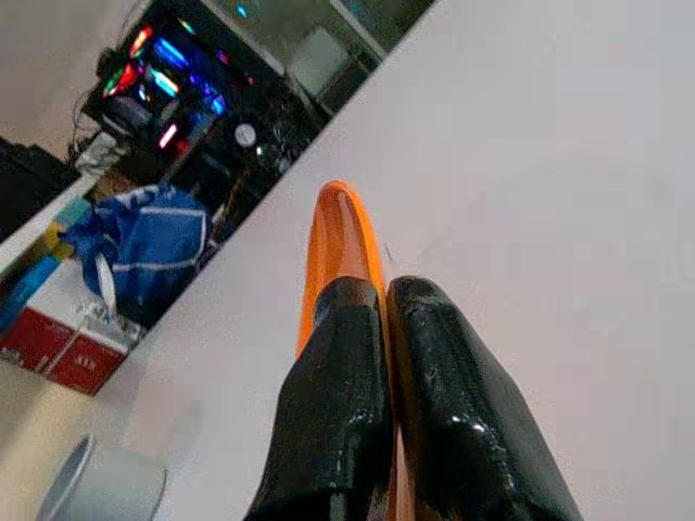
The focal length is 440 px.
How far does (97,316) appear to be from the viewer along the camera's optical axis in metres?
0.911

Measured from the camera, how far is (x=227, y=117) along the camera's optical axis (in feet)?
3.282

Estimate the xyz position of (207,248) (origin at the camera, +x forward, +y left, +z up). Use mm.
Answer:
(915, 287, 19)

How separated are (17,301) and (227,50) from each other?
2.471ft

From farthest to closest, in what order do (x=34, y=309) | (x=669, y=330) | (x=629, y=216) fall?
(x=34, y=309) → (x=629, y=216) → (x=669, y=330)

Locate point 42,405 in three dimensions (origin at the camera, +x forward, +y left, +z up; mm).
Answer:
(889, 610, -297)

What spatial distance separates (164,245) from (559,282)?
2.773 ft

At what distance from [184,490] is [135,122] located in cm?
115.9

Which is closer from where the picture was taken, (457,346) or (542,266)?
(457,346)

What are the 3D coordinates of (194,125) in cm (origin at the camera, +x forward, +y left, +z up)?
(126.8, 43.6, 37.8)

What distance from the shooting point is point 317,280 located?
207 millimetres

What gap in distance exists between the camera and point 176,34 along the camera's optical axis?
1.149 metres

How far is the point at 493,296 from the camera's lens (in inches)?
8.56

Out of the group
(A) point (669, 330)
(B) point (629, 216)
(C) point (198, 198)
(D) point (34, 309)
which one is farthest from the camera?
(C) point (198, 198)

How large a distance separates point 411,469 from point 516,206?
7.97 inches

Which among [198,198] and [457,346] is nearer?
[457,346]

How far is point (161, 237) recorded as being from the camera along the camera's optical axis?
0.900m

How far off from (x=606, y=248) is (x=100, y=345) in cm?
96.7

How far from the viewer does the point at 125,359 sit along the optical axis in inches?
36.61

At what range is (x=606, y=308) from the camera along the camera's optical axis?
16.9cm

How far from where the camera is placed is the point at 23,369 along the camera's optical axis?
0.913 m

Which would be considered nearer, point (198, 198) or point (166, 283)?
point (166, 283)

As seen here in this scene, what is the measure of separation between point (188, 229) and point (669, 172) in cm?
85.0
